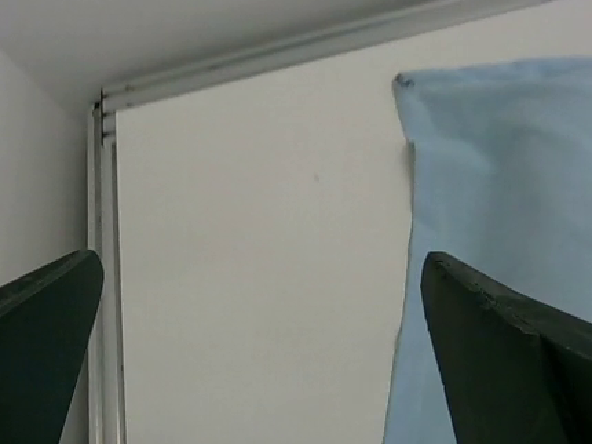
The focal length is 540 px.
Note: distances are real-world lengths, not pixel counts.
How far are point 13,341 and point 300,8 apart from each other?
618 mm

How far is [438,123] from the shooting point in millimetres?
569

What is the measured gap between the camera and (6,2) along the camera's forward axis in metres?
0.565

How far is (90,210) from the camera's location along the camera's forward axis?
65.1 cm

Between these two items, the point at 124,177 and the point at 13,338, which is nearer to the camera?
the point at 13,338

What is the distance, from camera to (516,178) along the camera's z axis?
0.511 m

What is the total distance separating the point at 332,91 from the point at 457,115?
0.458 ft

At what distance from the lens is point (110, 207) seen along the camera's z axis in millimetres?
623

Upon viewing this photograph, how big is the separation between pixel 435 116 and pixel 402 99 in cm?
4.1

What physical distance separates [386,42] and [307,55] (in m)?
0.094

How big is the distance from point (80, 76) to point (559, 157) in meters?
0.575

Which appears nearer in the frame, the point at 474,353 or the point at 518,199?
the point at 474,353

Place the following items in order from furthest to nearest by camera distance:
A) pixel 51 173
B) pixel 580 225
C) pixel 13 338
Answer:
pixel 51 173 → pixel 580 225 → pixel 13 338

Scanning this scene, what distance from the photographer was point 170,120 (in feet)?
2.094

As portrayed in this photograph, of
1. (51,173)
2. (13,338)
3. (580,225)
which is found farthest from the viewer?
(51,173)

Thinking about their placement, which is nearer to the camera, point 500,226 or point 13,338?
point 13,338

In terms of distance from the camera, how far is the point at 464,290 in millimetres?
116

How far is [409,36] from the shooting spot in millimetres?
622

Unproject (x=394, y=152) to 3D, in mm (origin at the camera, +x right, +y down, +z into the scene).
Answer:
(103, -73, 568)

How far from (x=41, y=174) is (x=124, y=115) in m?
0.129

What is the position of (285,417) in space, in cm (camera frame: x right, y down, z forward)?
(-1.0, 17.9, 50.1)

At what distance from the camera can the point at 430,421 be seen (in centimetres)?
47.9

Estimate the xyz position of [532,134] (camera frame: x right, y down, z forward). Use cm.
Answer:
(22.5, -8.4, 51.6)
